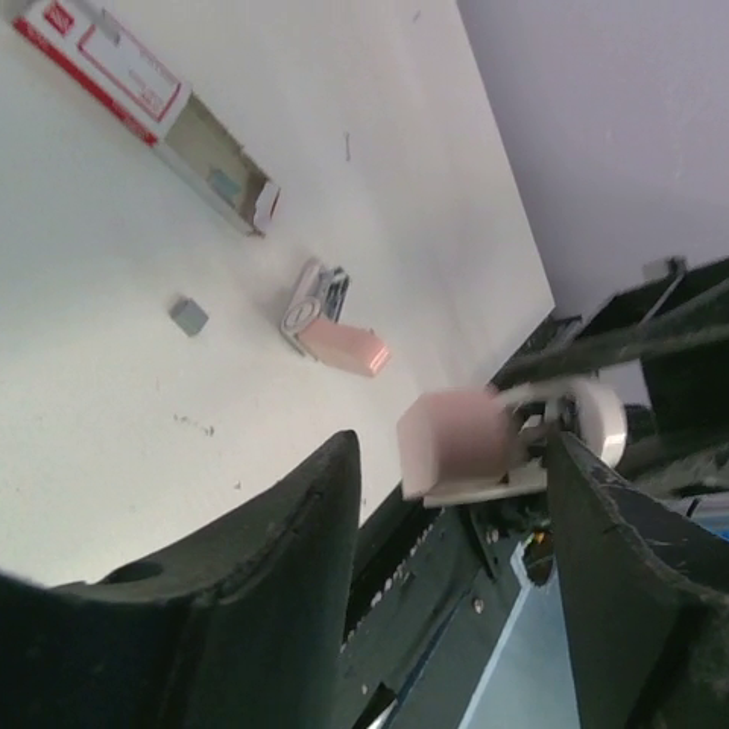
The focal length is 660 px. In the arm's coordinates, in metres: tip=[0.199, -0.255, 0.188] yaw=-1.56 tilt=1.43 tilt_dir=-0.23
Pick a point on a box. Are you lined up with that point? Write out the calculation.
Box: at (110, 67)
Where the gripper would land if it went straight down: (453, 446)
Error right in the image ~ -0.024 m
Error up in the image ~ 0.192 m
Image right, in the arm's axes = (cos(yaw), sin(yaw)) = (cos(-1.56), sin(-1.56)) = (0.011, -1.000)
Image up, in the arm's axes = (-sin(yaw), cos(yaw)) = (1.000, 0.011)
Move = error right * image right + error up * image up = -0.024 * (0.011, -1.000) + 0.192 * (1.000, 0.011) = (0.192, 0.026) m
New position = tip + move = (0.199, -0.255) + (0.192, 0.026) = (0.391, -0.229) m
Length of the move = sqrt(0.192**2 + 0.026**2) = 0.194 m
Lined up (within 0.02 m)? 0.194 >= 0.02, so no
